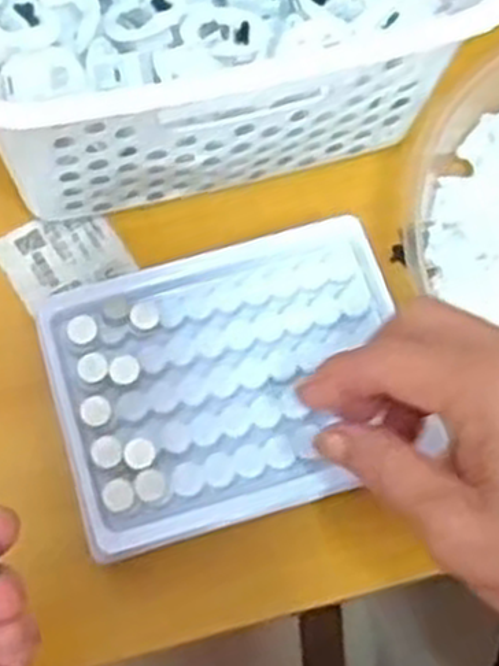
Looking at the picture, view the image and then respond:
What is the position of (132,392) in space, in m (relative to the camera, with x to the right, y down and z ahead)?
(-0.043, 0.022, 0.395)

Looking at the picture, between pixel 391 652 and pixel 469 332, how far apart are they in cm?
24.7

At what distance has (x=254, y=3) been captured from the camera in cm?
42.4

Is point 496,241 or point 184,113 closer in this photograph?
point 184,113

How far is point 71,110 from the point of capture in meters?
0.359

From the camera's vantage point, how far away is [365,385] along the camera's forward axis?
335 millimetres

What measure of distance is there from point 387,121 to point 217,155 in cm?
7.5

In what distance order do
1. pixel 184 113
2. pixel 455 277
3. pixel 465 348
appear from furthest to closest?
pixel 455 277 → pixel 184 113 → pixel 465 348

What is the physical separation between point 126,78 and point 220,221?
0.116m

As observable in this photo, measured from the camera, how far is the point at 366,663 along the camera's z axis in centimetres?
53.6

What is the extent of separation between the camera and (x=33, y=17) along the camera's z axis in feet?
1.206

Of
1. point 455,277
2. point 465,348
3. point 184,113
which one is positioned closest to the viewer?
point 465,348

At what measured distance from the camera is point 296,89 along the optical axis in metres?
0.392

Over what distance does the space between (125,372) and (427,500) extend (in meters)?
0.124

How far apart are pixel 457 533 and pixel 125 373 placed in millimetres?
137

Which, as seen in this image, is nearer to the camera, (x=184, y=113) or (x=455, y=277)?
(x=184, y=113)

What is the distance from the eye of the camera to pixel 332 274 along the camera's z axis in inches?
16.54

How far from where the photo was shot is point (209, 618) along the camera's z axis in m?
0.418

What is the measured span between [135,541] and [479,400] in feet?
0.452

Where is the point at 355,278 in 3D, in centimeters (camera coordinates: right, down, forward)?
(4.1, -2.2, 41.9)

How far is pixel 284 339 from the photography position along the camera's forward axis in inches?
16.09

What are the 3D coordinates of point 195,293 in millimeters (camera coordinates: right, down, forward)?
(-21, -15, 411)
